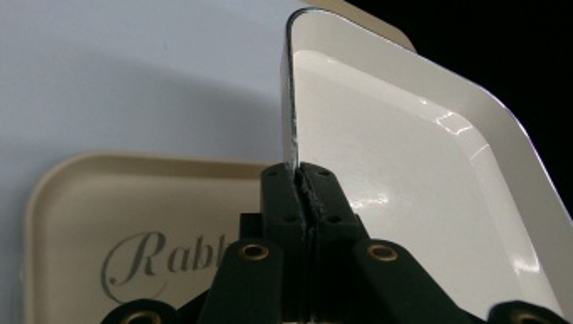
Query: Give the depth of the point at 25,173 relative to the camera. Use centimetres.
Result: 16.1 cm
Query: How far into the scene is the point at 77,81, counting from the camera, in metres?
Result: 0.201 m
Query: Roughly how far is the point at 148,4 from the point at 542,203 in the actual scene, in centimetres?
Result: 28.8 cm
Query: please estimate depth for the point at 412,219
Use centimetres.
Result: 16.6 cm
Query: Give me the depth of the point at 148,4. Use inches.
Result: 10.6 in
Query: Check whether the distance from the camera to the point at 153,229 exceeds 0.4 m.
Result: no
